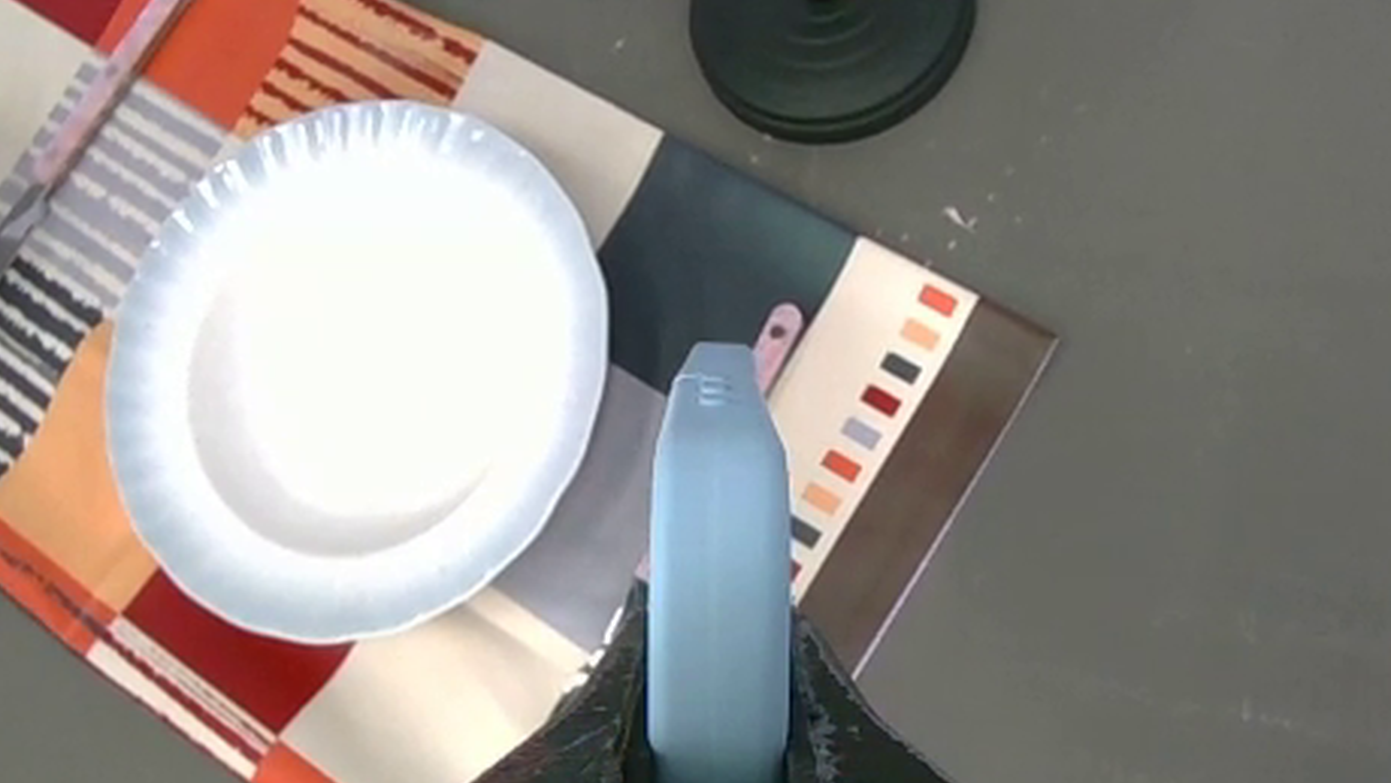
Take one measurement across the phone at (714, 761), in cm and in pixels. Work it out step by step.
True span ≈ 1.1 cm
Edges: (651, 761), (784, 761)
Span in the image = 784 − 651 = 133 px
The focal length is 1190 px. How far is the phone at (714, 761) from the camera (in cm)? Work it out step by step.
Distance from the camera = focal length × true span ÷ span in the image = 1190 × 1.1 ÷ 133 = 9.8 cm
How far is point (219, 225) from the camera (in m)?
0.471
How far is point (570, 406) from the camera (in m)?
0.423
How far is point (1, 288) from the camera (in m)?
0.528
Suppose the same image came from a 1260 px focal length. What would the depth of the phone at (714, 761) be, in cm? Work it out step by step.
Distance from the camera = focal length × true span ÷ span in the image = 1260 × 1.1 ÷ 133 = 10.4 cm
